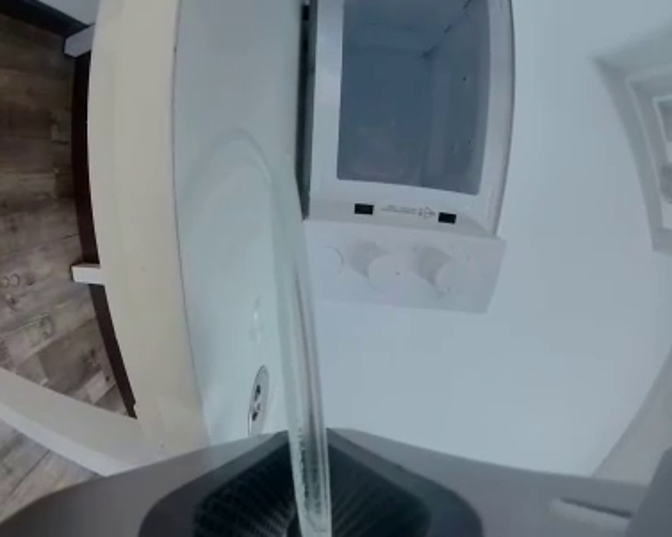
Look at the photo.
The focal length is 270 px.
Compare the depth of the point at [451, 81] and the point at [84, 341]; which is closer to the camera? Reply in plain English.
In the comparison between the point at [451, 81] and the point at [84, 341], the closer to the camera is the point at [451, 81].
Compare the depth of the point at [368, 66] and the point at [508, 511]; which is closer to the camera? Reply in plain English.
In the comparison between the point at [368, 66] and the point at [508, 511], the closer to the camera is the point at [508, 511].
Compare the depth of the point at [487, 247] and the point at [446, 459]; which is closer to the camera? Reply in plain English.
In the comparison between the point at [487, 247] and the point at [446, 459], the closer to the camera is the point at [446, 459].
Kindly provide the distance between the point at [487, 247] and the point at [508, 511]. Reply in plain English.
The estimated distance from the point at [508, 511] to the point at [487, 247] is 293 millimetres.
